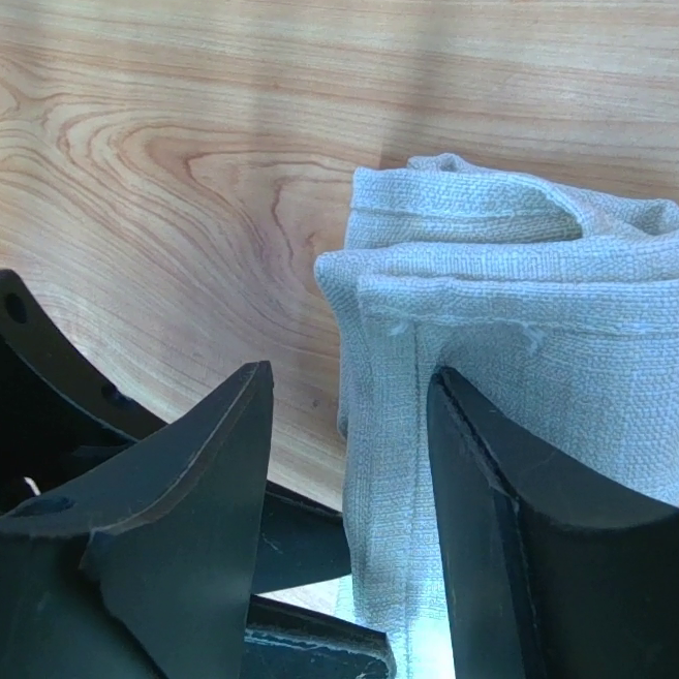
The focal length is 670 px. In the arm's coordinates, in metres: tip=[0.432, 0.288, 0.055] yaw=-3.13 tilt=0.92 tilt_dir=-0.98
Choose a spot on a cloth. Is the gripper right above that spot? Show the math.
Cloth: at (520, 279)
Where the gripper would land: (353, 378)
Gap right in the image ≈ 0.036 m
Gap up in the image ≈ 0.024 m
Image right, in the arm's axes = (cos(yaw), sin(yaw)) = (cos(-3.13), sin(-3.13)) = (-1.000, -0.012)
Image up, in the arm's axes = (-sin(yaw), cos(yaw)) = (0.012, -1.000)
Move = gap right × image right + gap up × image up = 0.036 × (-1.000, -0.012) + 0.024 × (0.012, -1.000) = (-0.036, -0.024) m
New position = tip + move = (0.432, 0.288) + (-0.036, -0.024) = (0.396, 0.264) m
Length of the move = √((-0.036)² + (-0.024)²) = 0.043 m
Lined up (within 0.02 m)? 0.043 ≥ 0.02, so no
